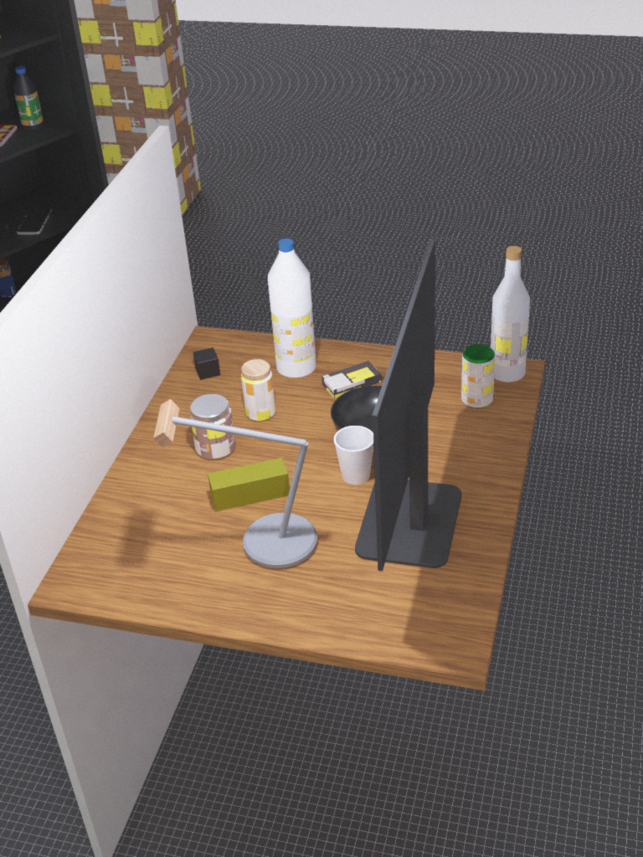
In three-dimensional space, how far apart are pixel <594, 506> and the cup located at <354, 454>?
A. 4.6 feet
B. 12.6 feet
C. 20.9 feet
D. 7.7 feet
Answer: A
Can you tell how far pixel <210, 412> is from the camera?
A. 1.7 feet
B. 3.6 feet
C. 7.4 feet
Answer: C
Now find how far the cube located at <207, 363> is from the can located at <477, 376>.
A. 1.9 feet
B. 1.0 feet
Answer: A
What's the distance to pixel <552, 545> from the camera position?
A. 32.8 feet
B. 10.7 feet
C. 15.6 feet
D. 22.6 feet
Answer: B
What depth would a depth sensor at the camera report for the bottle located at <291, 313>?
A. 3.8 feet
B. 8.0 feet
Answer: B
